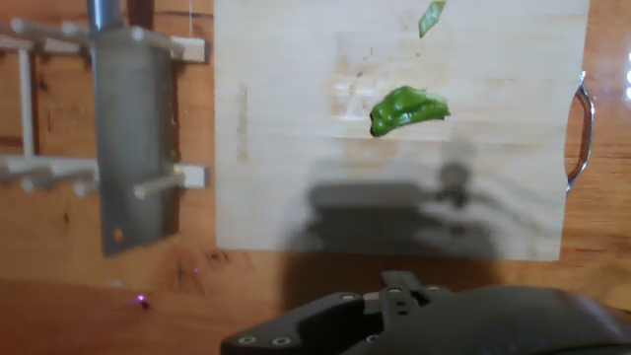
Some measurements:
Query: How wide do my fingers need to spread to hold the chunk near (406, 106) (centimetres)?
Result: Maybe 3.4 centimetres.
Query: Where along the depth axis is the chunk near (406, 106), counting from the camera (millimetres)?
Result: The camera is 390 millimetres from the chunk near (406, 106).
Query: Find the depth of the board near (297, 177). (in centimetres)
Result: I'd estimate 42.4 centimetres.
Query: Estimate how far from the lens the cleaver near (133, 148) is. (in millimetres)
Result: The cleaver near (133, 148) sits about 373 millimetres away.
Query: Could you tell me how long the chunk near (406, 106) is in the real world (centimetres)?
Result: It measures roughly 6.4 centimetres.
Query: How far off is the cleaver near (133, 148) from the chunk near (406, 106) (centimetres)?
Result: Close to 23.5 centimetres.
